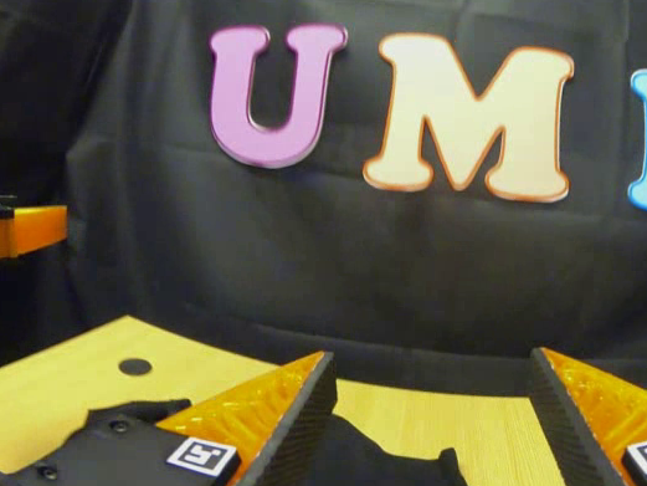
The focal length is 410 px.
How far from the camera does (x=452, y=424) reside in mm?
468

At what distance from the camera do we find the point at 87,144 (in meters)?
0.806

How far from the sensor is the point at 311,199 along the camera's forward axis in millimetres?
727

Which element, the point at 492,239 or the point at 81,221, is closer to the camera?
the point at 492,239

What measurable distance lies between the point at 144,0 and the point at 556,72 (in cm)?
92.6

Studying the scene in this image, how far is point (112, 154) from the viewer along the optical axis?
0.833 m

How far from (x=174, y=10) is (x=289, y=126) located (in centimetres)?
44.9

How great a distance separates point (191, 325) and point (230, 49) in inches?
25.42

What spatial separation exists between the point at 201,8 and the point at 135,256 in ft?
2.045

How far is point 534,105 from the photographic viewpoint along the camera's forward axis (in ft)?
1.921

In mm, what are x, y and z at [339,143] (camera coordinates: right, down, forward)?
(25, -196, 694)

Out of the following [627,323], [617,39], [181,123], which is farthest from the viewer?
[181,123]

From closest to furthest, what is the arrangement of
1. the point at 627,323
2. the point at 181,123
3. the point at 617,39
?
the point at 617,39
the point at 627,323
the point at 181,123

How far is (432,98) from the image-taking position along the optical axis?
635mm

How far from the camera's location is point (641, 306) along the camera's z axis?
59.2 cm

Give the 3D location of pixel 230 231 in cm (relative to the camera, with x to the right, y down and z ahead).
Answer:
(-18.3, -2.3, 78.2)

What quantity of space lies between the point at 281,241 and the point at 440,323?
33.6 centimetres

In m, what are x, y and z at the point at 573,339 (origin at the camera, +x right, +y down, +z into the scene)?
(0.460, 0.222, 0.652)

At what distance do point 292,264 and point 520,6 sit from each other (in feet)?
2.281

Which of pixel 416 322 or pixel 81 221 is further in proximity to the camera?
pixel 81 221

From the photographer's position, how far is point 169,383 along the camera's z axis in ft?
1.749

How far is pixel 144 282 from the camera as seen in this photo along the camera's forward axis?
87.4cm
